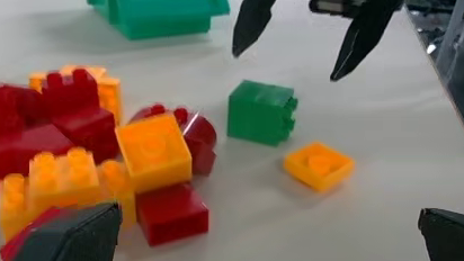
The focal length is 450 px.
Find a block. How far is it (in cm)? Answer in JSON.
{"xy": [319, 165], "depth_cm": 26.4}
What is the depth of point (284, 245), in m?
0.22
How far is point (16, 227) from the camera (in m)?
0.20
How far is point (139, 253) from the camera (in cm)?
20.9
